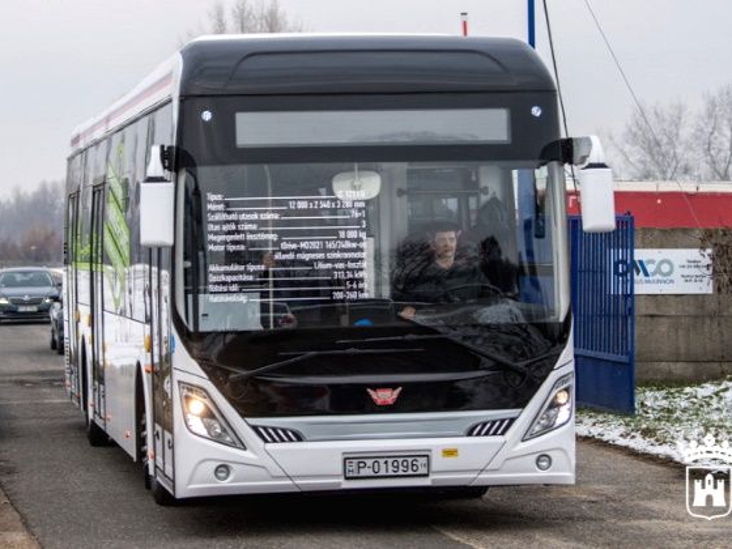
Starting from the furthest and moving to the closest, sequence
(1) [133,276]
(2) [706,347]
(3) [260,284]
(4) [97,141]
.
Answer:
(2) [706,347] → (4) [97,141] → (1) [133,276] → (3) [260,284]

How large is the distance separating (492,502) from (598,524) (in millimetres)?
1451

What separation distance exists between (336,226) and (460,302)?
0.88 m

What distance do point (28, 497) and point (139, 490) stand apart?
848 millimetres

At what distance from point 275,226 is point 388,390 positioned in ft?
3.89

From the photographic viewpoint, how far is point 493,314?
1039cm

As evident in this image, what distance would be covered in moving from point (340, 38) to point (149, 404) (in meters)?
2.90

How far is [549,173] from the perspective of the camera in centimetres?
1054

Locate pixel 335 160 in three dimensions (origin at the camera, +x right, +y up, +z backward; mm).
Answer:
(-185, 687, -10327)

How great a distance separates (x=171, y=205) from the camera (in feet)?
33.4

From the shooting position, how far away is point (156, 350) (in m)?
11.2

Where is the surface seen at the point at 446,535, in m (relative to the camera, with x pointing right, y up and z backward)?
(0.49, -1.60, -10.57)

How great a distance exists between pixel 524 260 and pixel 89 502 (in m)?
4.10

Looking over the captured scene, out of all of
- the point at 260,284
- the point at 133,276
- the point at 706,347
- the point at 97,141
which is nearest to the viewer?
the point at 260,284

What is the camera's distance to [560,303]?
10512 millimetres

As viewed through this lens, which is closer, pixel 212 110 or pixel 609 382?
pixel 212 110

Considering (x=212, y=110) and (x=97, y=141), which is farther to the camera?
(x=97, y=141)

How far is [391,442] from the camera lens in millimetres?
10205

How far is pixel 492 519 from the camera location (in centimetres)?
1138

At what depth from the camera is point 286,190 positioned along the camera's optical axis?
33.6 feet

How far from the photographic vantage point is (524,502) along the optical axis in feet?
40.2

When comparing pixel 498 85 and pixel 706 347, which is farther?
pixel 706 347

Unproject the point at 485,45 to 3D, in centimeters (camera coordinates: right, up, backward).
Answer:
(75, 144, -1078)
